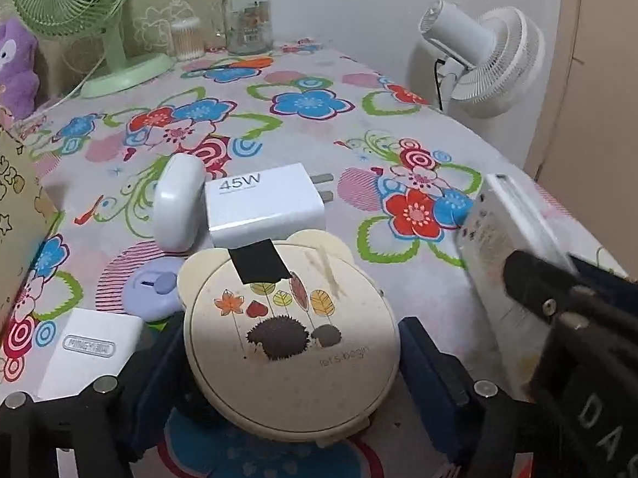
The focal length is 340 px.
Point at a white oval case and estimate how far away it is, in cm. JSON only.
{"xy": [178, 204], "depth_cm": 15.2}
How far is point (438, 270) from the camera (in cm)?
15.6
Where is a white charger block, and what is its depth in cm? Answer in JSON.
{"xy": [93, 351], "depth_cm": 10.6}
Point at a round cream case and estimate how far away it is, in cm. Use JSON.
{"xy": [290, 368], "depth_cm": 9.7}
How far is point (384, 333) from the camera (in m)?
0.11
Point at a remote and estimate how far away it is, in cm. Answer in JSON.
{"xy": [503, 242], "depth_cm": 12.3}
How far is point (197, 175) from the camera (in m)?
0.17
